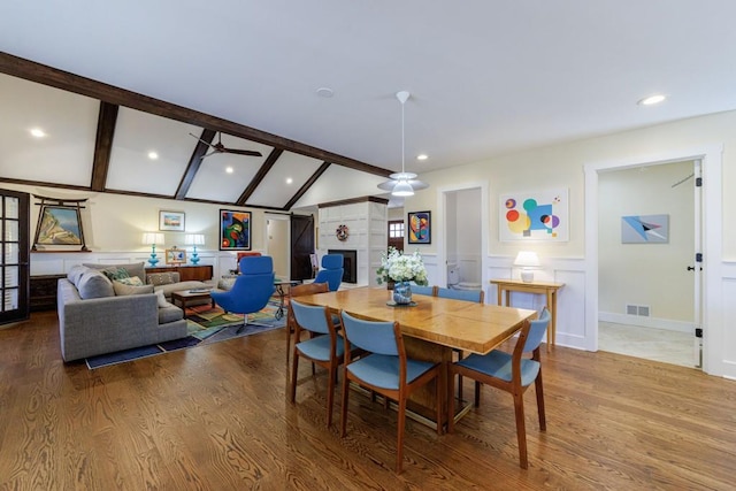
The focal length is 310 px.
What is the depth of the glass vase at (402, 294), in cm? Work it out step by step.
Edge pixels: (402, 281), (402, 304)
Actual size ≈ 18.3 cm
Apparent size = 304 − 281 = 23 px
Depth = focal length × actual size ÷ apparent size = 310 × 18.3 ÷ 23 = 246.7 cm
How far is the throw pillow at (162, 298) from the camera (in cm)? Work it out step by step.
Edge pixels: (154, 287), (166, 307)
Actual size ≈ 32.8 cm
Apparent size = √((166 − 154)² + (307 − 287)²) = 23 px
Depth = focal length × actual size ÷ apparent size = 310 × 32.8 ÷ 23 = 442.1 cm
